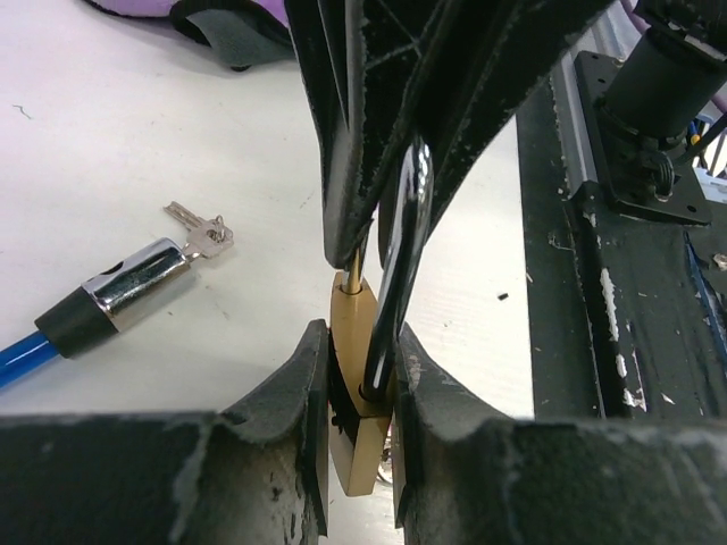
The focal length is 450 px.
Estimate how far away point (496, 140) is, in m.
0.32
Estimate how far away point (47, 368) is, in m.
0.18
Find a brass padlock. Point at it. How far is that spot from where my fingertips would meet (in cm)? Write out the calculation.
Where the fingertips would meet: at (363, 329), depth: about 14.9 cm
Brass padlock: at (359, 422), depth: about 10.8 cm
Ahead = object depth - fingertip depth = 10.8 - 14.9 = -4.1 cm
Right of the fingertips: about 0.0 cm
Down from the fingertips: about 1.8 cm
Straight-line distance = sqrt(ahead^2 + right^2 + down^2) = sqrt((-4.1)^2 + 0.0^2 + 1.8^2) = 4.5 cm
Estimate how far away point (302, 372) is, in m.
0.10
